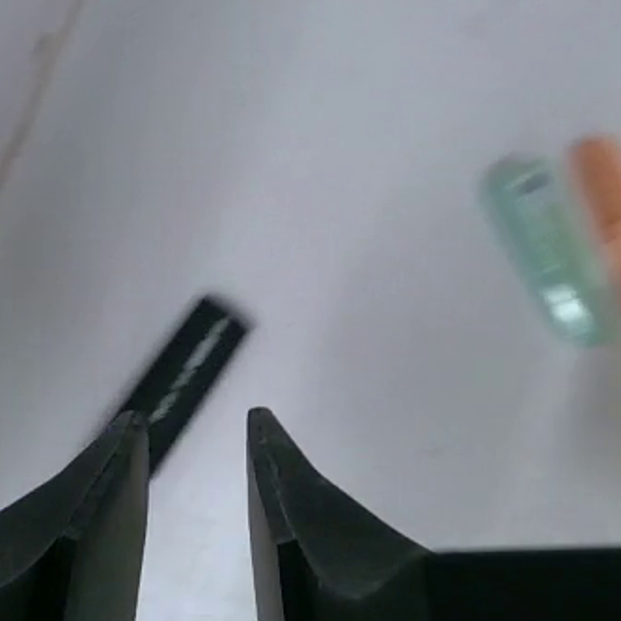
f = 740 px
Prompt: does the green-capped highlighter fall within 10 cm of gripper tips
Response: no

